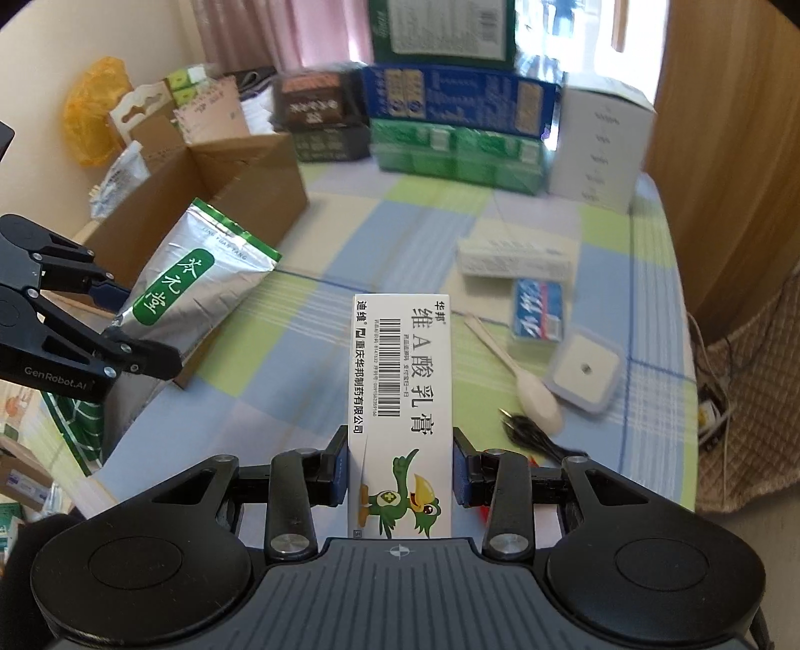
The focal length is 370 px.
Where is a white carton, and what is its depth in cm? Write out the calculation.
Pixel: (401, 366)
Opposite edges: (348, 416), (451, 416)
Size in the image = 451 - 348 = 103 px
True size: about 3.3 cm
Depth = focal length * true size / size in the image = 370 * 3.3 / 103 = 11.9 cm
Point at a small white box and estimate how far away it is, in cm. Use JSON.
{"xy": [487, 258], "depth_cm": 37.6}
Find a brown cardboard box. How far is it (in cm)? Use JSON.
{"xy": [251, 179], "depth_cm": 39.5}
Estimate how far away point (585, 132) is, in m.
0.41
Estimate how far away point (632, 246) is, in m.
0.44
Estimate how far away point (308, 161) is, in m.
0.62
